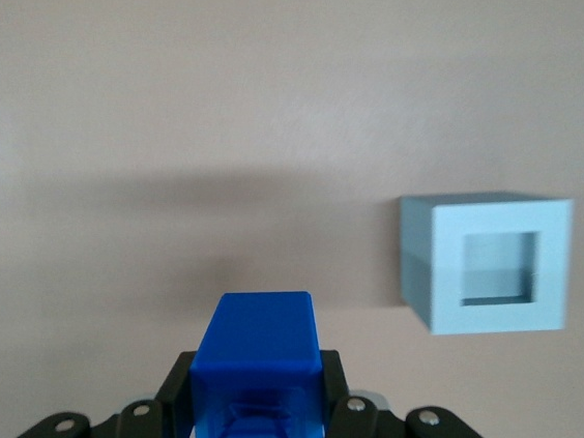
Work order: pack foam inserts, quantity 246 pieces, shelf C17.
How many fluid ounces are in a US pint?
16 fluid ounces
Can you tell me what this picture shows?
A light blue cube with a square recess sits on a plain pale surface, with a dark blue and black gripper at the bottom edge.
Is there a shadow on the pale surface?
Yes, a soft shadow falls across the pale surface.
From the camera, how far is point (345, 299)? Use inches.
The depth is 14 inches.
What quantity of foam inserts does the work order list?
The work order lists 246 pieces.
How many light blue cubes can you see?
There is one light blue cube.
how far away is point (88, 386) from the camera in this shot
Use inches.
Its depth is about 14 inches.
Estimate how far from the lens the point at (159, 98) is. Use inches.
Depth: 13 inches.
